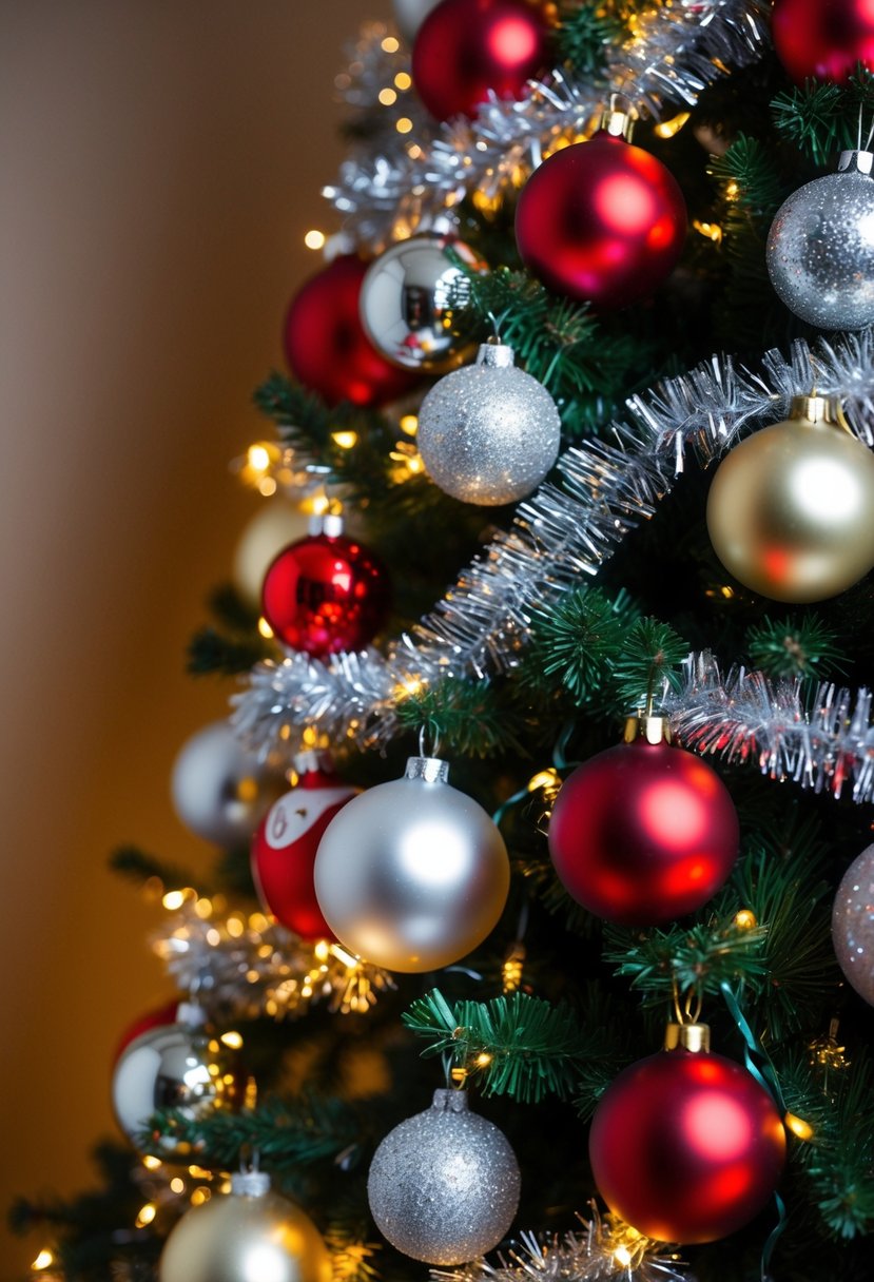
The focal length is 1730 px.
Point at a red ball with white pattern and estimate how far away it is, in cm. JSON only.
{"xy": [297, 847], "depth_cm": 73.3}
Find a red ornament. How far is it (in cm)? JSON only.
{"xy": [687, 1145], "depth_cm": 58.6}
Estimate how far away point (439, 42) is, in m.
0.77
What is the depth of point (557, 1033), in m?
0.65
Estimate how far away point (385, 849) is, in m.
0.64
